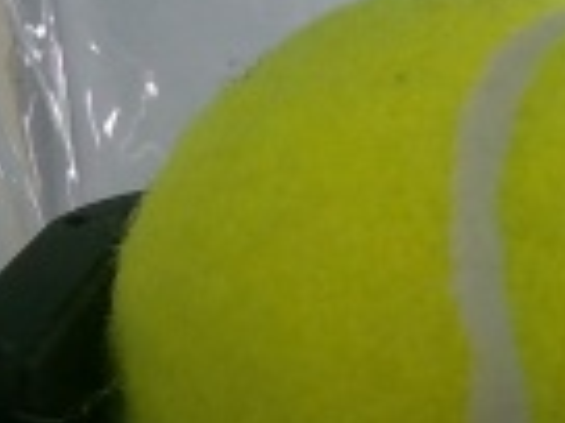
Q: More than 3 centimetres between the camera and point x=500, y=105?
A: yes
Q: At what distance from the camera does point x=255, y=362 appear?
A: Its depth is about 6.7 centimetres.
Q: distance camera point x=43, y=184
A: Estimated at 28.5 centimetres.
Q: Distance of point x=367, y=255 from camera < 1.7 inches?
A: no
